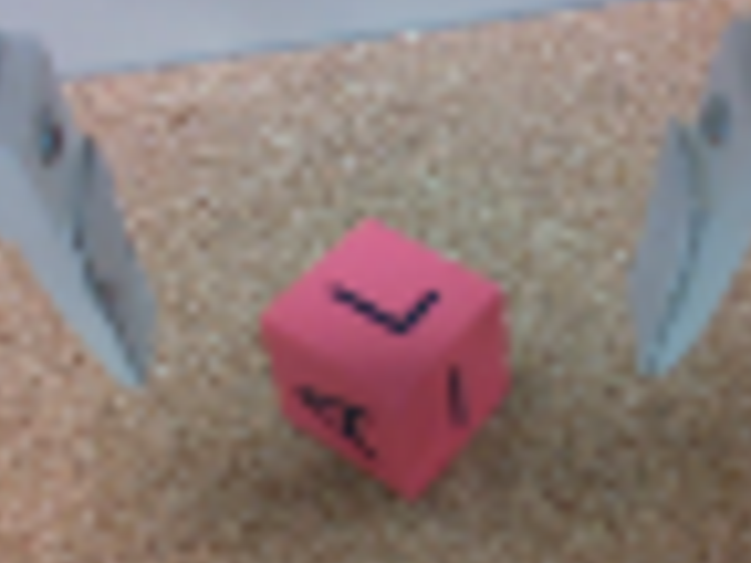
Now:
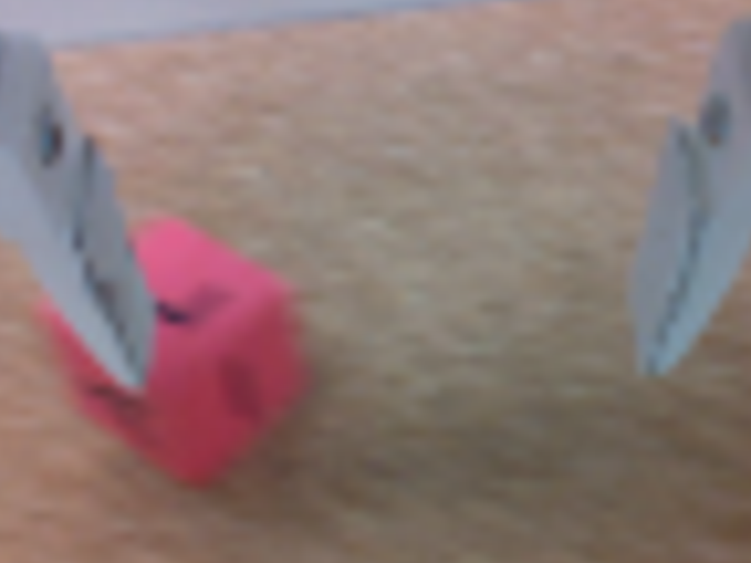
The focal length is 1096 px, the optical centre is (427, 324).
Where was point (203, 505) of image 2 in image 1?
[413, 515]
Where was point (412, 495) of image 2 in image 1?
[628, 506]
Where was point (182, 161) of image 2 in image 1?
[360, 169]
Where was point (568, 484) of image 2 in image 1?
out of view
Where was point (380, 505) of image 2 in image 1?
[596, 517]
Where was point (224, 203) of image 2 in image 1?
[405, 210]
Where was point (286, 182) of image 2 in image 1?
[467, 188]
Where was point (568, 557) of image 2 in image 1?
out of view
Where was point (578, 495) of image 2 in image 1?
out of view
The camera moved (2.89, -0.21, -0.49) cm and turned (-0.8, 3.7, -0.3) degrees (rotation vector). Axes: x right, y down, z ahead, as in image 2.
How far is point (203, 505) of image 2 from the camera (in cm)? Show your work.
Match in image 1: (413, 515)
Lens distortion: small
With the camera's turn undone = (413, 515) rotated by (0.8, -3.7, 0.3) degrees = (341, 500)
Shift in x = 341 - 203 = 138 px
Pixels from centre = 341 - 427 = -86 px
Depth = (focal length * move right - pixels from centre * move ahead) / shift = (1096 * 2.89 - (-86) * (-0.49)) / 138 = (3167.44 - 42.14) / 138 = 3125.3 / 138 = 22.6 cm
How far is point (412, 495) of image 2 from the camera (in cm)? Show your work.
Match in image 1: (628, 506)
Lens distortion: small
With the camera's turn undone = (628, 506) rotated by (0.8, -3.7, 0.3) degrees = (554, 489)
Shift in x = 554 - 412 = 142 px
Pixels from centre = 554 - 427 = 127 px
Depth = (focal length * move right - pixels from centre * move ahead) / shift = (1096 * 2.89 - 127 * (-0.49)) / 142 = (3167.44 - (-62.23)) / 142 = 3229.67 / 142 = 22.7 cm
